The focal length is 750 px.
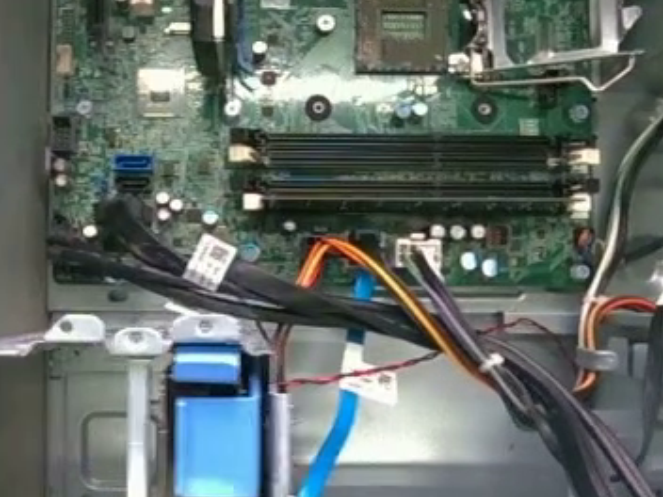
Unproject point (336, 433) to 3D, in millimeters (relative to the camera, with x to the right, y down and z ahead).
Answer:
(1, 70, 283)

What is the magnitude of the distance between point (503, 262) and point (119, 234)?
17.3 centimetres

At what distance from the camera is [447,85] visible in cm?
35.3

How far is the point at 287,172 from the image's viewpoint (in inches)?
13.00

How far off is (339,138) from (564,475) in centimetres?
19.2

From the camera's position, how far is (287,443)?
20.4 centimetres

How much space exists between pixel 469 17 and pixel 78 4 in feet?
0.588

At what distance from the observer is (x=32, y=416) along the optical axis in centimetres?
31.0

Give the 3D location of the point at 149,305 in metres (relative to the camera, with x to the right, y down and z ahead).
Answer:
(-0.084, 0.026, 0.337)

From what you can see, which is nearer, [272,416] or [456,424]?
[272,416]

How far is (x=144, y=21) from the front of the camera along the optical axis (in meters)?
0.338

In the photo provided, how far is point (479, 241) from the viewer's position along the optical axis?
0.348 meters

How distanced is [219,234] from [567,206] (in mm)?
152

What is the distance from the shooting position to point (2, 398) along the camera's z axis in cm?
26.6

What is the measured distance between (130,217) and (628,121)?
23.9 centimetres

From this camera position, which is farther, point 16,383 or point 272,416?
point 16,383

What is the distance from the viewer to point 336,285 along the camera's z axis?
0.321 meters

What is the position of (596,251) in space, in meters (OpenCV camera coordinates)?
(0.119, 0.002, 0.354)

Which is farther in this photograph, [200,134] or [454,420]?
[454,420]

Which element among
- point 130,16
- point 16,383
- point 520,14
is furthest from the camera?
point 520,14

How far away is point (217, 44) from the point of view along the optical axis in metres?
0.276

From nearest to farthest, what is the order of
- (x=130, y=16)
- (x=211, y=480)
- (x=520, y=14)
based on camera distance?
(x=211, y=480) → (x=130, y=16) → (x=520, y=14)
